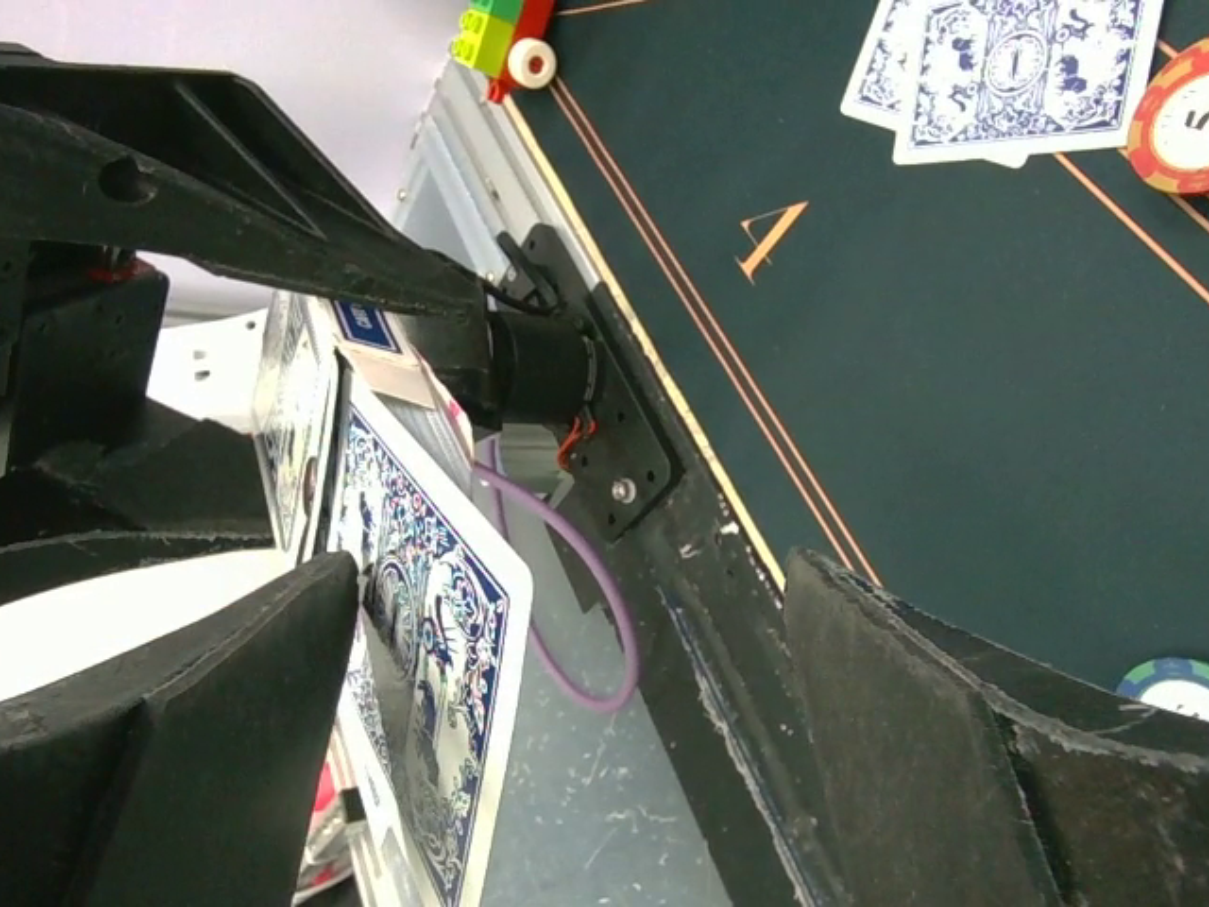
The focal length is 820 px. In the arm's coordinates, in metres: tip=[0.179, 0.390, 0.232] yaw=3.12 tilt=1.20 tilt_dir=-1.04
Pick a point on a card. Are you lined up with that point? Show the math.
Card: at (1026, 84)
Spot straight below the gripper: (561, 609)
Offset right in the image ≈ 0.001 m
Offset up in the image ≈ 0.174 m
Image right, in the arm's axes = (cos(yaw), sin(yaw)) = (cos(3.12), sin(3.12)) = (-1.000, 0.022)
Image up, in the arm's axes = (-sin(yaw), cos(yaw)) = (-0.022, -1.000)
Move = offset right · image right + offset up · image up = 0.001 · (-1.000, 0.022) + 0.174 · (-0.022, -1.000) = (-0.005, -0.174) m
Target = tip + move = (0.179, 0.390) + (-0.005, -0.174) = (0.174, 0.216) m
Length of the move = √((-0.005)² + (-0.174)²) = 0.174 m
Lined up (within 0.02 m)? 0.174 ≥ 0.02, so no
